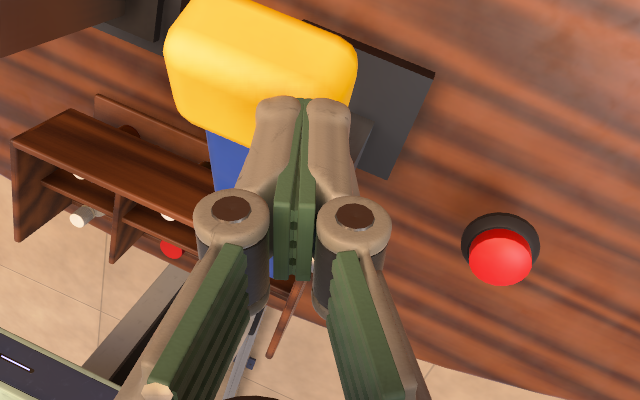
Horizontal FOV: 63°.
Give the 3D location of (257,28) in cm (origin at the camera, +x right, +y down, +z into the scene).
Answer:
(-1.9, -5.3, 15.9)

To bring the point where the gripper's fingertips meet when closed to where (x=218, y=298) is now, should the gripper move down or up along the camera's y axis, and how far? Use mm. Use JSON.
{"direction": "down", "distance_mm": 26}

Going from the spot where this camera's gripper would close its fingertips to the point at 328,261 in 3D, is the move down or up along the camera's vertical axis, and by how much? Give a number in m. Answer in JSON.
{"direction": "down", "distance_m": 0.022}

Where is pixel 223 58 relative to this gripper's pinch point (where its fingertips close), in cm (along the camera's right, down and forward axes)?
(-2.4, -3.3, 1.8)

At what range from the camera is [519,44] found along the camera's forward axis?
436 millimetres

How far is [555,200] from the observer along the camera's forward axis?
19.54 inches

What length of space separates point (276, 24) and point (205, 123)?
0.04m

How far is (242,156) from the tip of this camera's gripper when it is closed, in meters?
0.08

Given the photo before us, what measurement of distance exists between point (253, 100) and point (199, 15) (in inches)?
1.22

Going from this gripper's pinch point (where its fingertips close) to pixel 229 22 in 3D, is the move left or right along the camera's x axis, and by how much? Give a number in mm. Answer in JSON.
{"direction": "left", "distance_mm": 23}

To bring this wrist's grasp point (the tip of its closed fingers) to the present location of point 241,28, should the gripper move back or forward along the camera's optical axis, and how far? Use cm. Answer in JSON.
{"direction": "forward", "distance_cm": 2.2}

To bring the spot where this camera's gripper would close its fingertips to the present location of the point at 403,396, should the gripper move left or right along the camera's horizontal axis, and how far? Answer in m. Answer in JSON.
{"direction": "right", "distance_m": 0.017}

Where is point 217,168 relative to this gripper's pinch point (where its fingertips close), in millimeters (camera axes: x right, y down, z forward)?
(-40, -4, 91)

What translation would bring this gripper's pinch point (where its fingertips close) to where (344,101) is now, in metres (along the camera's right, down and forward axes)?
(0.013, -0.022, 0.028)

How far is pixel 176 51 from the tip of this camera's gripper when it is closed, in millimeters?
56

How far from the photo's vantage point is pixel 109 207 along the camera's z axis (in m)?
0.53

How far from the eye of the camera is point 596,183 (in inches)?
18.78

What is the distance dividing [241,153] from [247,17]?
0.195 ft

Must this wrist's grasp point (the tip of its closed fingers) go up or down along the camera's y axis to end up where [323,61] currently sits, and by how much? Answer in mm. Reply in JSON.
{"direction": "up", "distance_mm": 32}

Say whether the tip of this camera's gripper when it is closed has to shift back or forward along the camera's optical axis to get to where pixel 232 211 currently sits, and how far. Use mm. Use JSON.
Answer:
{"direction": "back", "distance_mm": 35}
